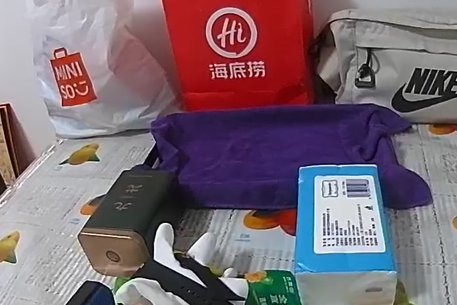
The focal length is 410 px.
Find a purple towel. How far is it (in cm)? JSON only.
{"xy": [275, 155], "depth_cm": 59.9}
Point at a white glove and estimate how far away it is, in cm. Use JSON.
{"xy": [175, 268], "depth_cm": 34.7}
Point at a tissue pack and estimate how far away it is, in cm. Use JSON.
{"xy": [344, 235], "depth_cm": 37.1}
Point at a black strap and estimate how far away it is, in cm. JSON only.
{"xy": [208, 295], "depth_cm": 31.9}
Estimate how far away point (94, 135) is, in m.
0.69
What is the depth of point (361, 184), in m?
0.43
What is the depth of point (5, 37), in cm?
78.3
